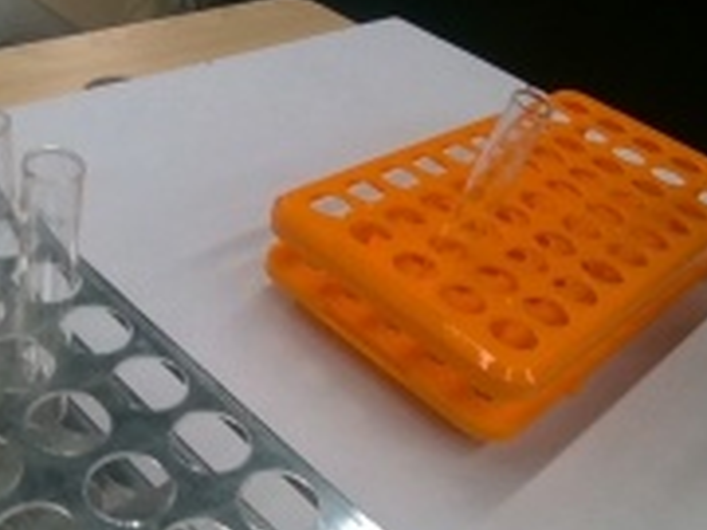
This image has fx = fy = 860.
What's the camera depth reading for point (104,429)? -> About 192 millimeters
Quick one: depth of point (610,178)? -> About 418 millimeters
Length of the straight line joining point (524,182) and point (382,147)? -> About 122 millimeters
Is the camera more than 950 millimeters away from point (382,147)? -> No
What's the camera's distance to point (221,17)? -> About 658 millimeters
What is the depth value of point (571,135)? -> About 448 millimeters
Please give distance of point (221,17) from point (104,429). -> About 521 millimeters
